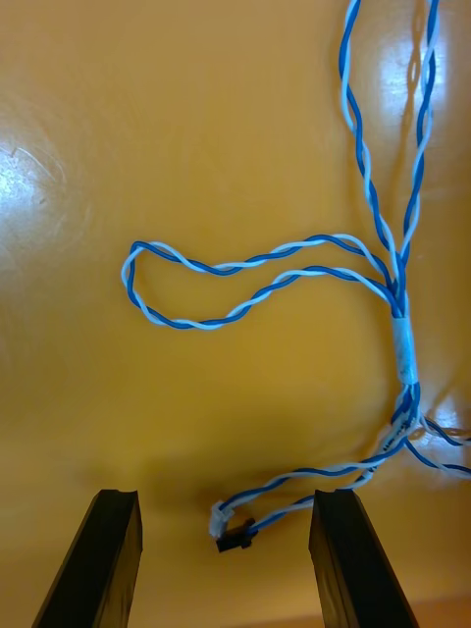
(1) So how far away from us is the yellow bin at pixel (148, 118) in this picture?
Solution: Its depth is about 8.5 cm.
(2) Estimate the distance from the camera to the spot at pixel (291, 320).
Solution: Somewhere near 9.9 cm.
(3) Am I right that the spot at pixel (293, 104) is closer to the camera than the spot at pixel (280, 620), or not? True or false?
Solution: True.
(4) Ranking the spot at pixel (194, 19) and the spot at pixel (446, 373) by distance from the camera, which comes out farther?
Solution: It would be the spot at pixel (446, 373).
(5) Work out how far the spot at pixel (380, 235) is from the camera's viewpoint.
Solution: It's about 8.9 cm away.
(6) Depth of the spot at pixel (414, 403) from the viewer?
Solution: I'd say 10.1 cm.
